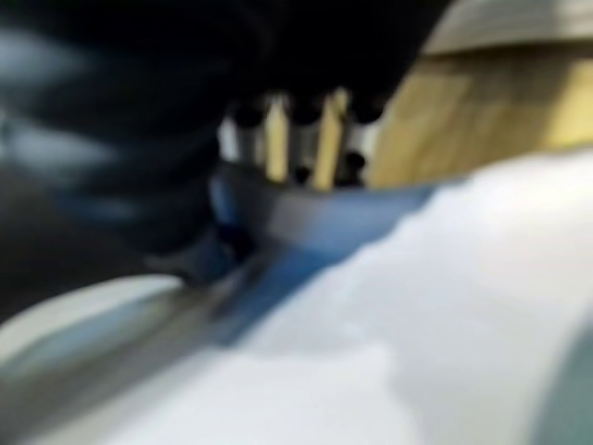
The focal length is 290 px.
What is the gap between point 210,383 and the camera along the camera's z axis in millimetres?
78

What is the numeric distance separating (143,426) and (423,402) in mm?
66

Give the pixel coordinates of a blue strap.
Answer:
(305, 209)

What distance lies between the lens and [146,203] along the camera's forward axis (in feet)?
0.22

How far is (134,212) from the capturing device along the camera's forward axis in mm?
68

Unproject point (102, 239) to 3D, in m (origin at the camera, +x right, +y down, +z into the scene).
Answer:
(-0.050, 0.001, 0.081)

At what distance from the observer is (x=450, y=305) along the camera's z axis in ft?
0.27

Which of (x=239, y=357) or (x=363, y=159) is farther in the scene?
(x=363, y=159)

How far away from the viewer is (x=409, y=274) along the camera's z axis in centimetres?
9.0

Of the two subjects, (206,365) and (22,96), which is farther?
(206,365)

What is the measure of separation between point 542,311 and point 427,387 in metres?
0.04

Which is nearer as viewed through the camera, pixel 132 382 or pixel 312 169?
pixel 132 382

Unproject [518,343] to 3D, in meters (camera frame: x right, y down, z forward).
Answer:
(0.058, 0.026, 0.072)

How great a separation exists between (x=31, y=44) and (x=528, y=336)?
11.4 centimetres

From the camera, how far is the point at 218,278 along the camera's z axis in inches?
4.14

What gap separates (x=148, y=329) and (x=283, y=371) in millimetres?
52

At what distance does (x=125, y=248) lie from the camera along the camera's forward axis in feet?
0.27

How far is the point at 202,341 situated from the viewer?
90 mm
